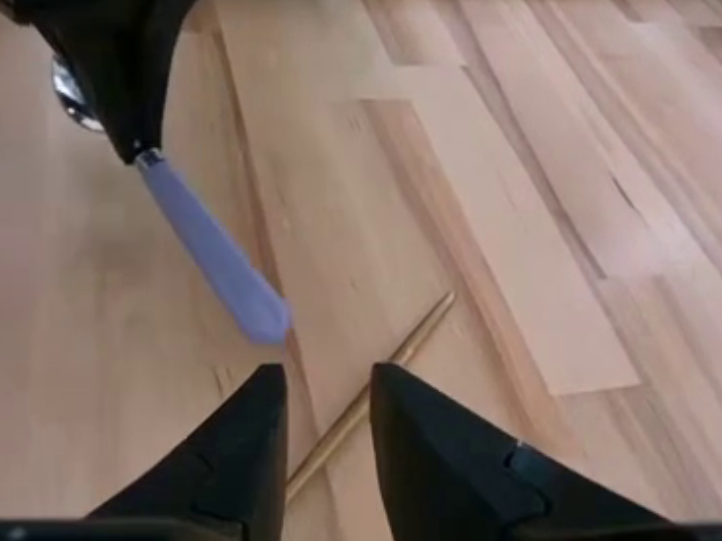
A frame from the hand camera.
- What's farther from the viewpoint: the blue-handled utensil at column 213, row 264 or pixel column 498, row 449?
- the blue-handled utensil at column 213, row 264
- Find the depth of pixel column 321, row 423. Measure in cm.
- about 22.1 cm
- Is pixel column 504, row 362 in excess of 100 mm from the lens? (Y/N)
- Y
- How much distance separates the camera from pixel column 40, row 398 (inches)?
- about 7.9 in
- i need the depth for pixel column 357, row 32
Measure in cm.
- about 37.5 cm
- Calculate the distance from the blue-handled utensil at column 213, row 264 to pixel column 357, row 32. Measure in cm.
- about 21.1 cm
